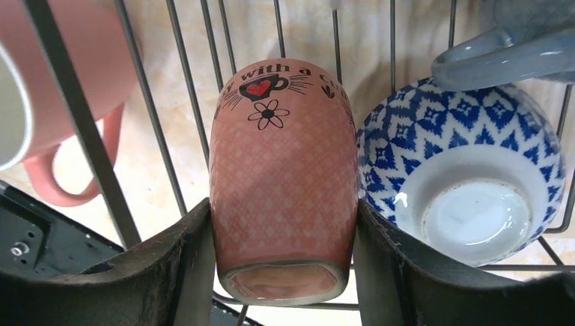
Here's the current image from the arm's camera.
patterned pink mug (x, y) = (282,163)
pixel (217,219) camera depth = 11.5 centimeters
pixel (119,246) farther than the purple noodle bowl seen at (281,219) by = No purple noodle bowl visible
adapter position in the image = Not visible
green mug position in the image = Green mug not found
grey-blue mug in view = 1
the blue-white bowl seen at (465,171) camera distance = 14.1 centimeters
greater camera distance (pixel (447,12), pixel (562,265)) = Pixel (562,265)
